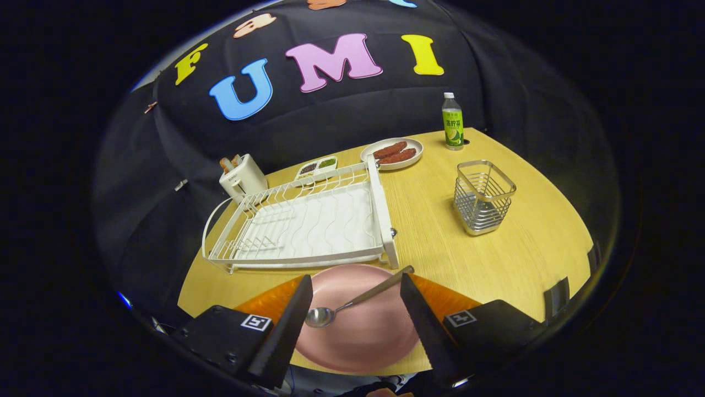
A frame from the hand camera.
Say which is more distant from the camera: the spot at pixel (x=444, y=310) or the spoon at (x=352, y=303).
spoon at (x=352, y=303)
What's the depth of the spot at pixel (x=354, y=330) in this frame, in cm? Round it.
19
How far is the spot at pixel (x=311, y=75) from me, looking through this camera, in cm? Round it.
52
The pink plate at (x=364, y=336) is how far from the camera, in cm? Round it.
18
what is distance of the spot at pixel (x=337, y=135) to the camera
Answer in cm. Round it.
73
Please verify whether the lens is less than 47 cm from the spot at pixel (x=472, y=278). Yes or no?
yes
